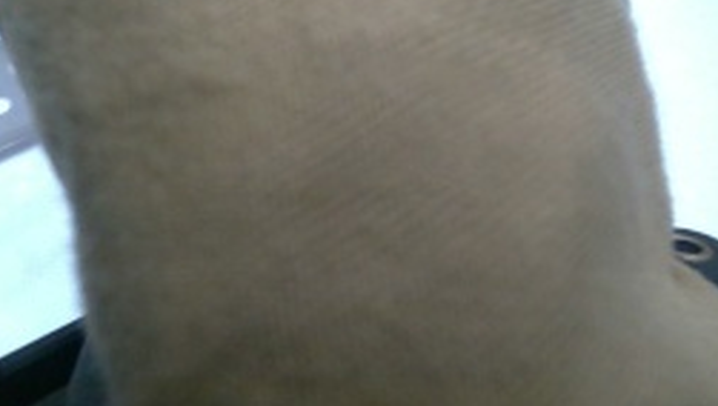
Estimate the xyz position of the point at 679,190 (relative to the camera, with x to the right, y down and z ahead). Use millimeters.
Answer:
(148, -6, 288)

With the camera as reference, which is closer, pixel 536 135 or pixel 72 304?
pixel 536 135

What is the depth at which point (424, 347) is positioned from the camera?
5.0 cm

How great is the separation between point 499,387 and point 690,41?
33.9 cm

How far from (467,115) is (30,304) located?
222 millimetres

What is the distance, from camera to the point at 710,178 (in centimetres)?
29.3

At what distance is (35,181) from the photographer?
24.7 centimetres

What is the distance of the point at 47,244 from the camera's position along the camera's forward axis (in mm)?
237

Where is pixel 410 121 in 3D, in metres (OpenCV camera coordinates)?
(0.004, -0.007, 0.052)

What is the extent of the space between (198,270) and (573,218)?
3.2 centimetres

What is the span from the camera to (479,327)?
0.167ft

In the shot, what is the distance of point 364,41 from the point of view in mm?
52

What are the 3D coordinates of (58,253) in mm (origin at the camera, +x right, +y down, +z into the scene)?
(-115, 19, 236)

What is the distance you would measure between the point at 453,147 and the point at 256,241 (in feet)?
0.059

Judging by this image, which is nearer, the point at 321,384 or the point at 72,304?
the point at 321,384

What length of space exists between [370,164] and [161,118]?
0.057 feet

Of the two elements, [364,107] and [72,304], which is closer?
[364,107]

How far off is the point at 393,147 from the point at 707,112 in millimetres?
313

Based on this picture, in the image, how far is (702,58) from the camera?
0.326 m

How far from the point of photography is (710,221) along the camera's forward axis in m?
0.283

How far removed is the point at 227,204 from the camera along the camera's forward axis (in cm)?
5.0
